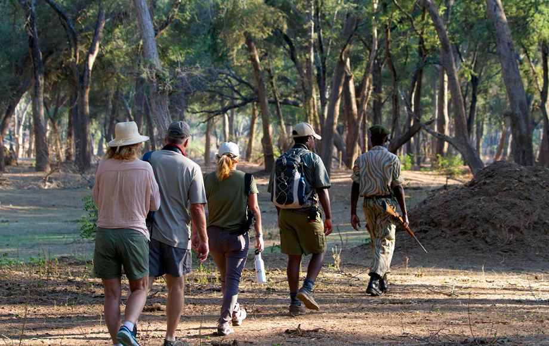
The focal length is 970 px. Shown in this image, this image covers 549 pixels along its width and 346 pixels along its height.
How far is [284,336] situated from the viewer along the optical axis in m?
8.11

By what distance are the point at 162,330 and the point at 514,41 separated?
35.4 meters

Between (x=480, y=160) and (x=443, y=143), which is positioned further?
(x=443, y=143)

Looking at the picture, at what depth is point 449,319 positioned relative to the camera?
8.97m

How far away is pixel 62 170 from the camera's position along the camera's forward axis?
49.8 metres

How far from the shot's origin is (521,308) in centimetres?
966

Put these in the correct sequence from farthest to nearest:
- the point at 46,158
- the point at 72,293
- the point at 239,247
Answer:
the point at 46,158, the point at 72,293, the point at 239,247

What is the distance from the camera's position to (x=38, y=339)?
7863 millimetres

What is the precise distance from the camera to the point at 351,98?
4609 centimetres

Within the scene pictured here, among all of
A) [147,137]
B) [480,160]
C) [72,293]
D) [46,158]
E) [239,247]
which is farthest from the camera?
[46,158]

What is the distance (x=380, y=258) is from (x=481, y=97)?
6981 centimetres

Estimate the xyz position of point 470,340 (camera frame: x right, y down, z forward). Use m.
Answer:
(1.51, 1.29, 7.51)

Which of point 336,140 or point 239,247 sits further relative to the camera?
point 336,140

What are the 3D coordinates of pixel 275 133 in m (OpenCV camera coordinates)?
(0.07, -1.99, 48.97)

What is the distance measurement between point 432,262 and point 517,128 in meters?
9.84

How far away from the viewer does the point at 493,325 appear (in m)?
8.43

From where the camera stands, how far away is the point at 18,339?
25.5 feet

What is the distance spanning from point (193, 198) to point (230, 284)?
1136 mm

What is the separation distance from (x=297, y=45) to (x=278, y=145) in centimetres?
633

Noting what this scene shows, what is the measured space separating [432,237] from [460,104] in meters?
9.47

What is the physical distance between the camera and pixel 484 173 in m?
18.6

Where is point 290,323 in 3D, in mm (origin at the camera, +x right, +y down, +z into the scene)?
(146, 1392, 9000)

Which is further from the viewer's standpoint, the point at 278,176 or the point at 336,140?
the point at 336,140
